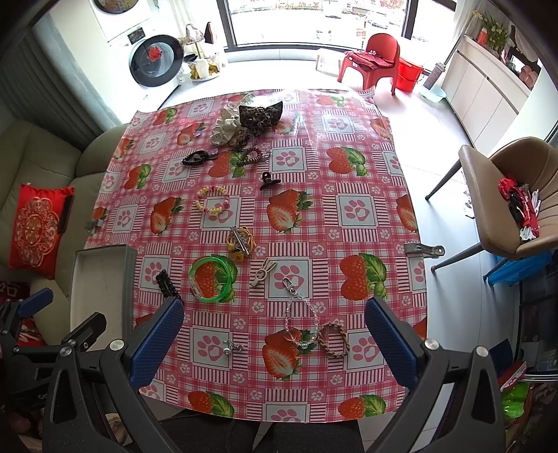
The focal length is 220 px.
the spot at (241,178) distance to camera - 41.7 centimetres
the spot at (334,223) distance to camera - 36.4 centimetres
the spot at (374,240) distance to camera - 34.7 centimetres
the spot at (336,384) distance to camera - 27.0 centimetres
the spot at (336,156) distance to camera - 41.8 centimetres
